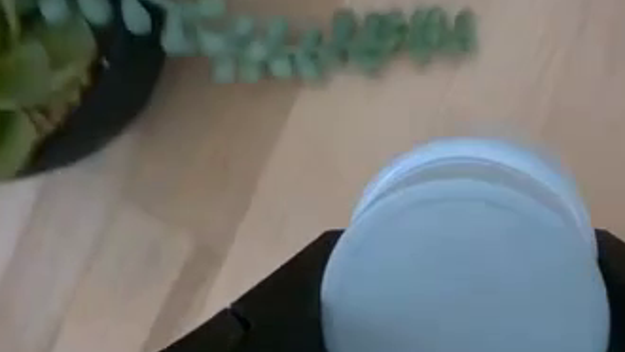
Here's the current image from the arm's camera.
Prompt: Given the white pill bottle at (463, 290) and point (61, 228), return the one closer to the camera.
Response: white pill bottle at (463, 290)

Prompt: Is point (419, 258) more in the foreground than point (131, 86)? Yes or no?
Response: Yes.

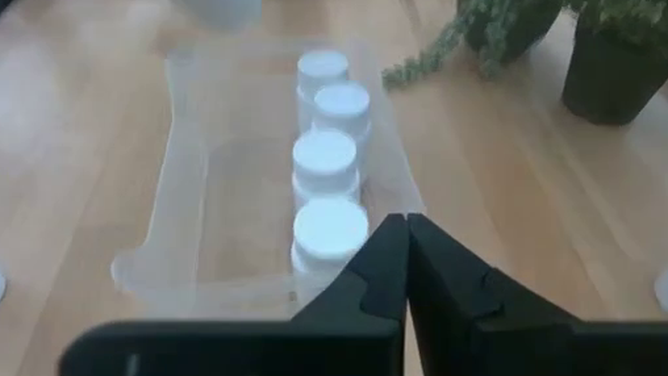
Prompt: Given point (70, 97) and point (62, 339), return the one closer to the camera.
Response: point (62, 339)

Prompt: Is the basket at (197, 183) more in the foreground than point (623, 23)? Yes or no?
Response: No.

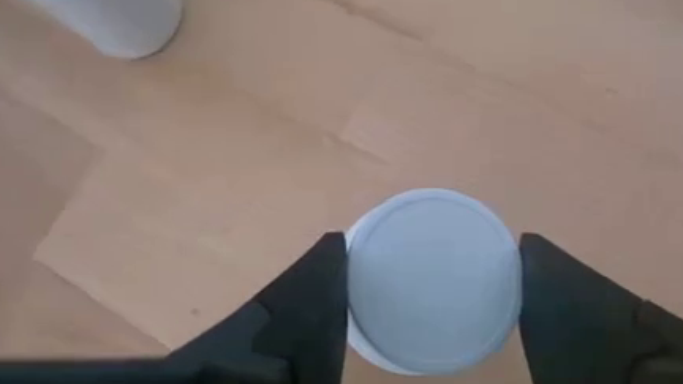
Prompt: Given the held pill bottle at (433, 278) and point (630, 7), return the one closer to the camera.
Response: held pill bottle at (433, 278)

Prompt: Is point (389, 350) more in the foreground than point (607, 125)? Yes or no?
Response: Yes.

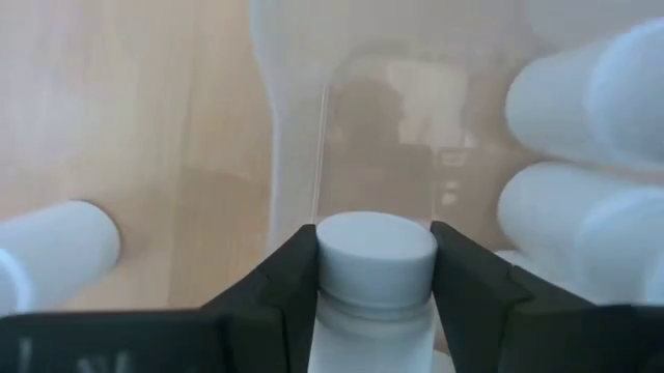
Prompt: Given the white pill bottle at (374, 254) and point (543, 153), return the one closer to the camera.
Response: white pill bottle at (374, 254)

Prompt: Is point (115, 66) more in the foreground than point (626, 126)? Yes or no?
Response: No.

